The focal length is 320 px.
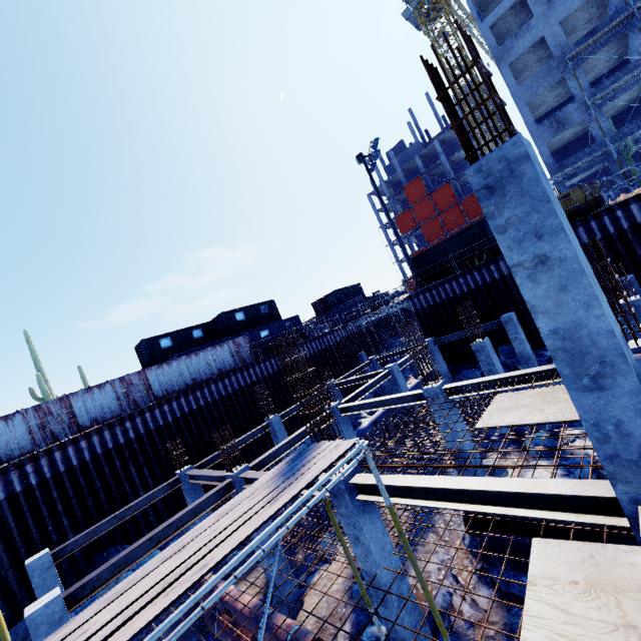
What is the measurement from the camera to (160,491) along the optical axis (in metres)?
13.2

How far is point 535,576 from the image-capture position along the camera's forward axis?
3148 millimetres

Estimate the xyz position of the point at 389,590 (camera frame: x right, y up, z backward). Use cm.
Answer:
(130, -511, -607)

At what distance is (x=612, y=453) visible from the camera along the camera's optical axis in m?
3.48

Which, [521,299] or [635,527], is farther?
[521,299]

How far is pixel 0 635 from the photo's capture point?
120 inches

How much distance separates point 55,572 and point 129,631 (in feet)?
38.6

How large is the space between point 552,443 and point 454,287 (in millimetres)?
11988

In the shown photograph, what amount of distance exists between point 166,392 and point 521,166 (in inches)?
876

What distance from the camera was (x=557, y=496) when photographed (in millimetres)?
4215

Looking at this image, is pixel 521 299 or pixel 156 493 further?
pixel 521 299

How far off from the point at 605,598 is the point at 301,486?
119 inches

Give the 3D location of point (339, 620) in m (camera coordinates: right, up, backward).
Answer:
(0.52, -8.44, -9.02)

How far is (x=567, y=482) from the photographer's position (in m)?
4.20

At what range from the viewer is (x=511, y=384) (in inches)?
354

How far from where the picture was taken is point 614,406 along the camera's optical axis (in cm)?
338

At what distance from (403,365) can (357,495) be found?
489 inches

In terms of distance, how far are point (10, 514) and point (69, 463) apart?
2453 mm

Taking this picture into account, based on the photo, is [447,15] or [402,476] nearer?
[402,476]

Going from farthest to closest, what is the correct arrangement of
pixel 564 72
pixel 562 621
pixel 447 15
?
pixel 447 15, pixel 564 72, pixel 562 621

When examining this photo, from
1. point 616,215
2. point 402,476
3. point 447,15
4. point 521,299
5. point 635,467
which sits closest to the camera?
point 635,467

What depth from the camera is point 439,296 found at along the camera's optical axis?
22312 mm

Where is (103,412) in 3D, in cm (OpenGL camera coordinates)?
(-1246, -527, -1842)
